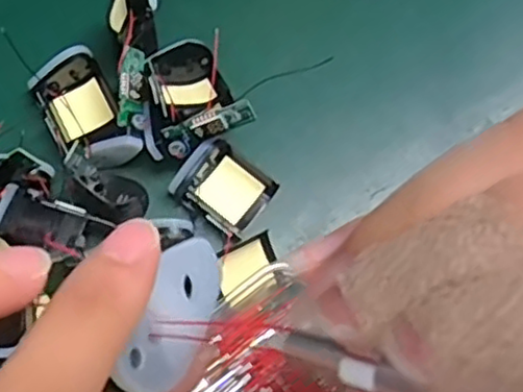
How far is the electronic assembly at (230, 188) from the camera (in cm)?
34.0
